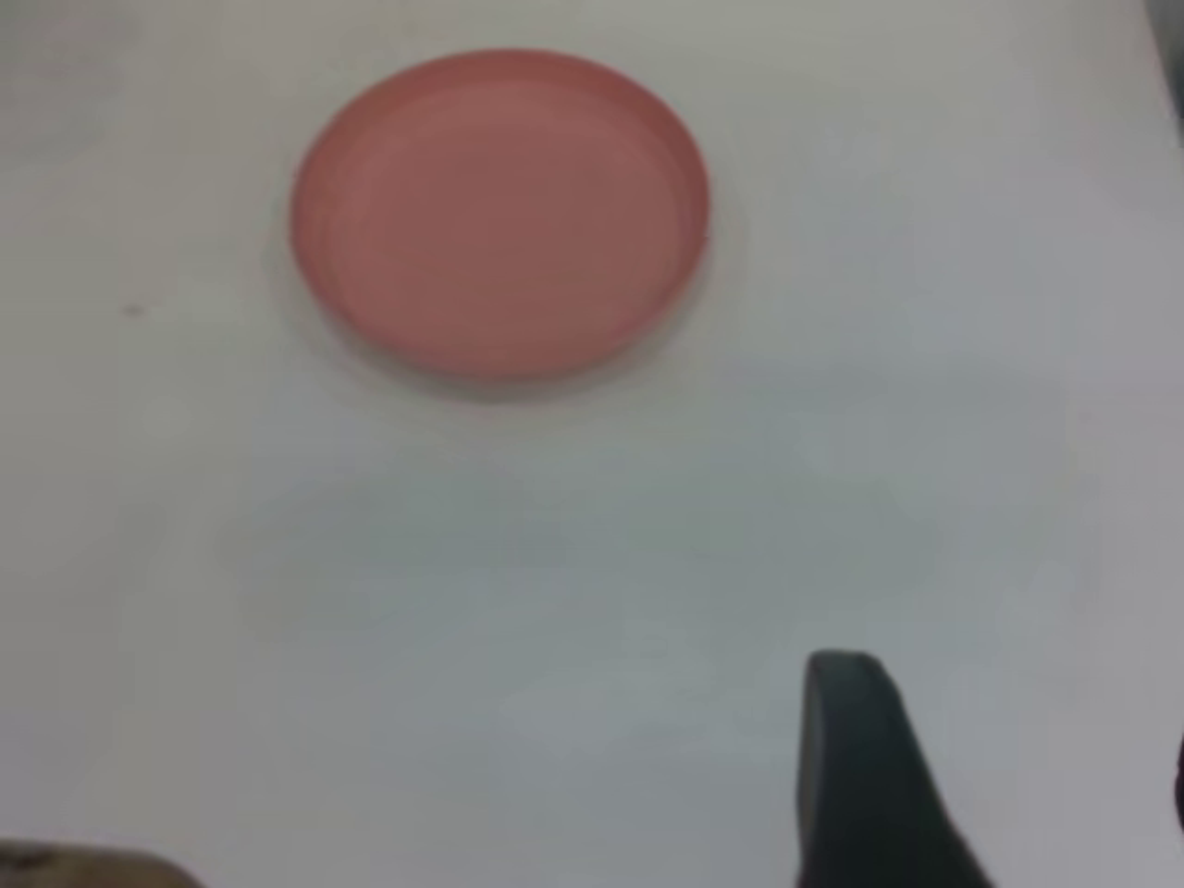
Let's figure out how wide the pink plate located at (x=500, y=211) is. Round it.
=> 20 centimetres wide.
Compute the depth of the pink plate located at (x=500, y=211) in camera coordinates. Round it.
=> 56 centimetres, roughly.
